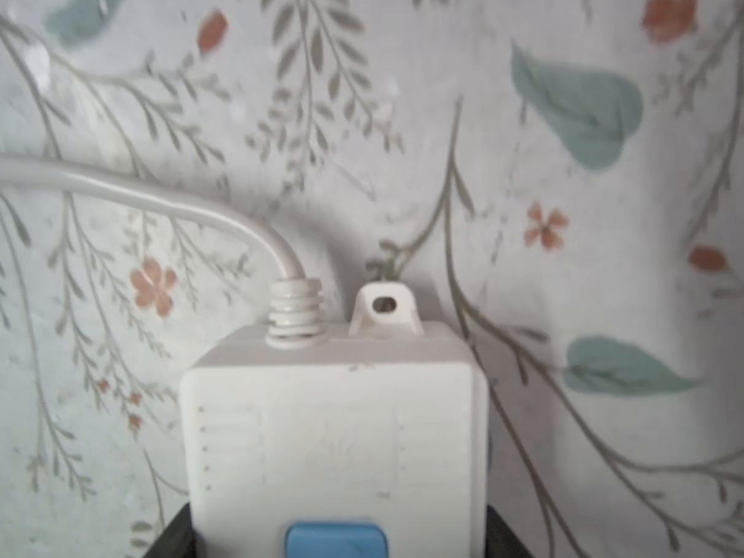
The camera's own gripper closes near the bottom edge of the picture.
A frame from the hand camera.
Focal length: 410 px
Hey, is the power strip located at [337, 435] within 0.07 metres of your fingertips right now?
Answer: yes
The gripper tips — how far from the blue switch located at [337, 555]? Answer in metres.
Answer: 0.028
